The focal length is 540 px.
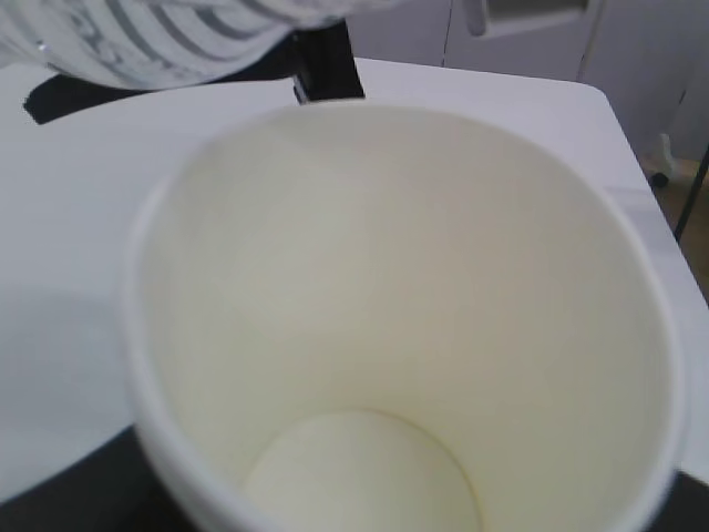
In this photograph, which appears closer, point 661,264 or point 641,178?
point 661,264

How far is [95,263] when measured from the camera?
0.304m

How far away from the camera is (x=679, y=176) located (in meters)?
1.622

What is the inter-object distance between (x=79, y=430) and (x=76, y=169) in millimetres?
219

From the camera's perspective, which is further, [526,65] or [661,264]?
[526,65]

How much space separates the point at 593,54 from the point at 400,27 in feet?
1.728

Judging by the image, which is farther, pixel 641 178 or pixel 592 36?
pixel 592 36

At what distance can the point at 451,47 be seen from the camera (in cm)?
153.1

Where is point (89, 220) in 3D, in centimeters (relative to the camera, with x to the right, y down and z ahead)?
(-16.2, -1.7, 33.5)

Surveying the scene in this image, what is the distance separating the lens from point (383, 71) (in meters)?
0.560

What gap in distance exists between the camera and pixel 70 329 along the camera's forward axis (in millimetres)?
265

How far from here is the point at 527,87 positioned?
1.792 feet

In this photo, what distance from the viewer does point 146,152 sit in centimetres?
40.3

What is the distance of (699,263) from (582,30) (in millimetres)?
667

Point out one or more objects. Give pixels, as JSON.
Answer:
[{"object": "ribbed bottle", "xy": [166, 38]}, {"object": "cup", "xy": [388, 320]}]

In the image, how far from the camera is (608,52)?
147.4cm

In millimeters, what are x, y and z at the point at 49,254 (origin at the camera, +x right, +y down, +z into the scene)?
(-171, 4, 308)
